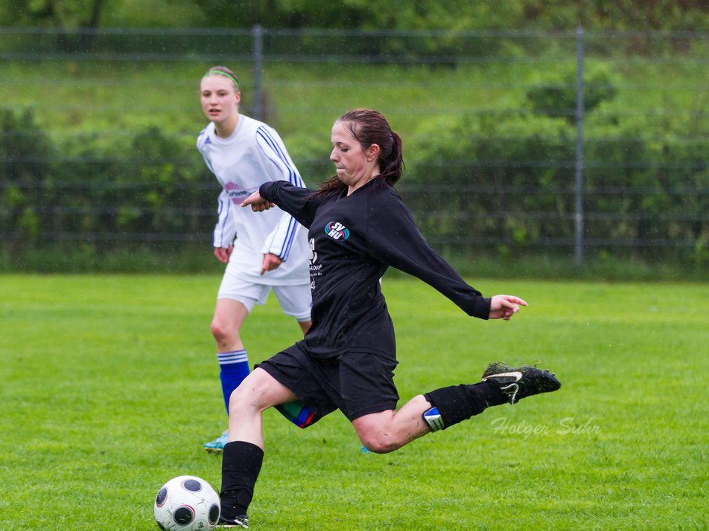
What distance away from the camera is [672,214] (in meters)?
31.9

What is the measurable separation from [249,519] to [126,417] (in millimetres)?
4909

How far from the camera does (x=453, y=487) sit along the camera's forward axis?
11.7 meters

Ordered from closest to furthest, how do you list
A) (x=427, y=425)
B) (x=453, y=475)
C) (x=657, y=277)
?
(x=427, y=425)
(x=453, y=475)
(x=657, y=277)

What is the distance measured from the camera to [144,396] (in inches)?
658

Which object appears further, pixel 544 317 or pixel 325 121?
pixel 325 121

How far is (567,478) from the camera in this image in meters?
12.1

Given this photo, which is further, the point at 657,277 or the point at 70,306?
the point at 657,277

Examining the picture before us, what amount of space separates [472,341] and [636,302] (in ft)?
20.1

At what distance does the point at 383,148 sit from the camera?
1036cm

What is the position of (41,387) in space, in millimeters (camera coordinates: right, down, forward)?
(-2185, 855, 17195)

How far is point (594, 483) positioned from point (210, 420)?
3.89m

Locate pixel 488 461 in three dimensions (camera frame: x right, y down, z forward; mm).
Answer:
(702, 1024, 12905)

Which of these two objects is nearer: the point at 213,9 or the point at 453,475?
the point at 453,475

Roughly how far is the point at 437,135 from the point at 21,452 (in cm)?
1990

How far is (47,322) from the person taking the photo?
24009mm

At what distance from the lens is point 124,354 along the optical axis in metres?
20.3

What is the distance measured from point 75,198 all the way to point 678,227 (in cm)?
804

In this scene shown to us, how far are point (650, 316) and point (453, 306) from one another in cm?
270

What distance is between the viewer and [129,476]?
39.9 feet

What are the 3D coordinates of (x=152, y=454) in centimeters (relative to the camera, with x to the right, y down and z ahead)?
(-108, 101, 1323)

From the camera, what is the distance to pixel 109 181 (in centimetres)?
3310

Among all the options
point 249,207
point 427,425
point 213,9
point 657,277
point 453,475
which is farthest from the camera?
point 213,9
